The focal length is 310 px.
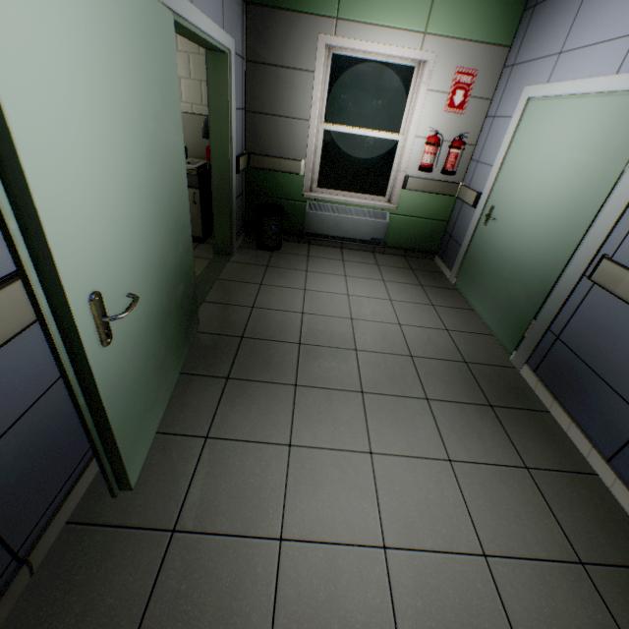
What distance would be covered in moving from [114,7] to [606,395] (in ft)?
10.5

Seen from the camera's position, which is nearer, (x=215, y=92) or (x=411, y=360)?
(x=411, y=360)

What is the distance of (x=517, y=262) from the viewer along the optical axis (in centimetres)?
302

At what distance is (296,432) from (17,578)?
51.7 inches

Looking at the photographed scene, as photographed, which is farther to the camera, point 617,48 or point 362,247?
point 362,247

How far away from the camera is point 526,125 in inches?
123

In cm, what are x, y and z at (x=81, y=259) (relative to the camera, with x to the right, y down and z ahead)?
(-76, -18, 102)

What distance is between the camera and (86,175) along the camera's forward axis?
1.02 metres

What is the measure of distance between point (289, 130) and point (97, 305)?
12.4 feet

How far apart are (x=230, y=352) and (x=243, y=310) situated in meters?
0.64

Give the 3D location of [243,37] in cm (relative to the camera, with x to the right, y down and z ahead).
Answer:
(-79, -307, 349)

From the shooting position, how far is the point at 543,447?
2.14 meters

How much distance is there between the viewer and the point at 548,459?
81.3 inches

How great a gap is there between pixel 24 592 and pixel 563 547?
2449mm

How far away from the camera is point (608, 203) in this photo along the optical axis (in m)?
2.15

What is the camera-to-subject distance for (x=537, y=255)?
9.10 ft

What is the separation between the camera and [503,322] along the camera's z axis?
312 cm

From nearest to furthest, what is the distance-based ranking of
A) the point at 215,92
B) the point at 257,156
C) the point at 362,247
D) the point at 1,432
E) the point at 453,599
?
the point at 1,432 < the point at 453,599 < the point at 215,92 < the point at 257,156 < the point at 362,247

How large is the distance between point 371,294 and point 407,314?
506 mm

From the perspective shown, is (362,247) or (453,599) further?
(362,247)

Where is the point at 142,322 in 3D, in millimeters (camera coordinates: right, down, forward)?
(-840, 41, 1532)

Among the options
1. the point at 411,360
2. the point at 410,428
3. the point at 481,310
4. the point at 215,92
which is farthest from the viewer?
the point at 481,310

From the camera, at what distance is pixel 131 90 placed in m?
1.28
